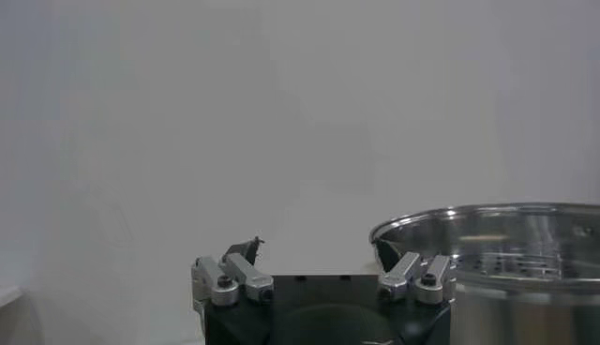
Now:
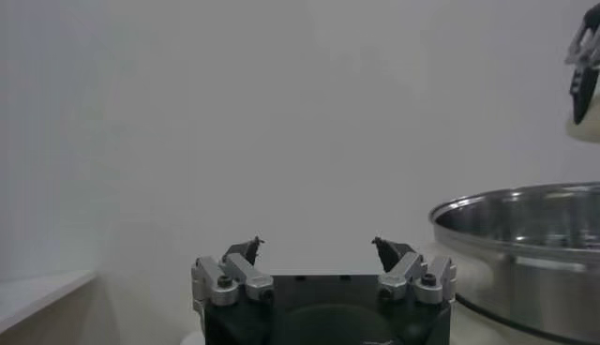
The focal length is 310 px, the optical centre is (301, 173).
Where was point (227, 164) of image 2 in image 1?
[176, 174]
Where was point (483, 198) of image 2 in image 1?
[424, 216]
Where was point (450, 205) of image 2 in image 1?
[391, 224]
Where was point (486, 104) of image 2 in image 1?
[435, 123]
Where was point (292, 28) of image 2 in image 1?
[248, 39]
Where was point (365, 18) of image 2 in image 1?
[320, 34]
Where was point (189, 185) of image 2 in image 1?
[135, 195]
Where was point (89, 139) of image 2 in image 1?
[23, 143]
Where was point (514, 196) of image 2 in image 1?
[450, 215]
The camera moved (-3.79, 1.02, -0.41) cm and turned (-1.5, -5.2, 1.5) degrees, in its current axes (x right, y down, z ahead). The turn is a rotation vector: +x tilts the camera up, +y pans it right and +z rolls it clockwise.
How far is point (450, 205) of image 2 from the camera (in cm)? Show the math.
In image 1: (391, 224)
Lens distortion: small
Without the rotation = (391, 224) rotated by (1.5, 5.2, -1.5) degrees = (423, 214)
Disparity in x = 423 − 450 = -27 px
Pixels from centre = 423 − 301 = 122 px
Depth = (focal length × move right − pixels from centre × move ahead) / disparity = (310 × (-3.79) − 122 × (-0.41)) / (-27) = (-1174.9 − (-50.02)) / (-27) = -1124.88 / (-27) = 41.7 cm
